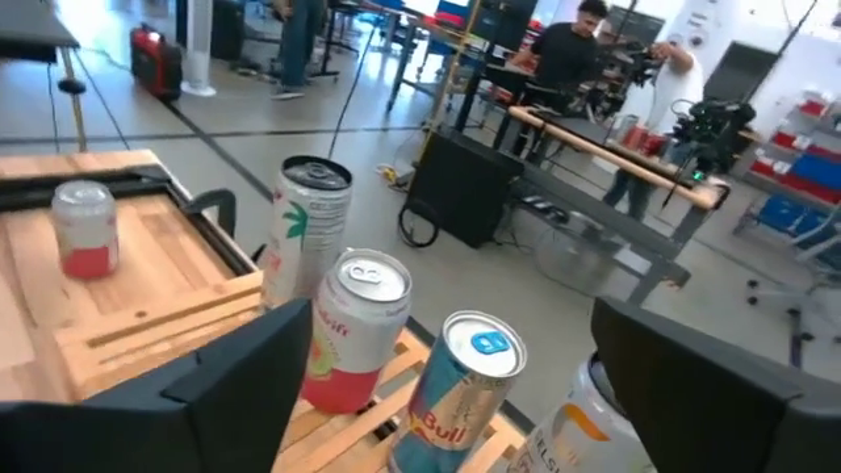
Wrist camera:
Prompt: Shift needed to aim at the pale can located at x=594, y=436, excluding any forward motion, in centimetres? A rough figure will do. Format: JSON Use signs: + is right and up.
Response: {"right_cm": 8, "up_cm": -11}

Prompt: What distance along the pointing axis separates the jaws from the pale can located at x=594, y=436, in centimetres? A rough figure will do. Format: JSON
Response: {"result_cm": 7}

